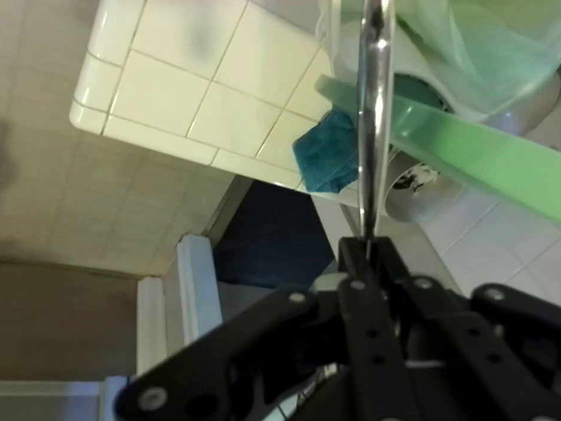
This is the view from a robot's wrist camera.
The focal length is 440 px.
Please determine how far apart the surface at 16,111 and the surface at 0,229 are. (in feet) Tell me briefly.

It comes to 2.1 feet.

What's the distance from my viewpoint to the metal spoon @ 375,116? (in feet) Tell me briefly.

That's 0.5 feet.

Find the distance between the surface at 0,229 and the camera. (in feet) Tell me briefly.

I'd say 6.3 feet.

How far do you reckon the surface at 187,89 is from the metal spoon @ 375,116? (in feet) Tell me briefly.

~1.6 feet

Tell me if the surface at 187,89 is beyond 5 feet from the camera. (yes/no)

No

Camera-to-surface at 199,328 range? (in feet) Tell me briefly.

6.2 feet.

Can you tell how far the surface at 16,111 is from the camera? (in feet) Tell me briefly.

About 5.1 feet from the camera.

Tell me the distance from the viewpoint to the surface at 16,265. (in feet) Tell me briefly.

Roughly 6.8 feet.

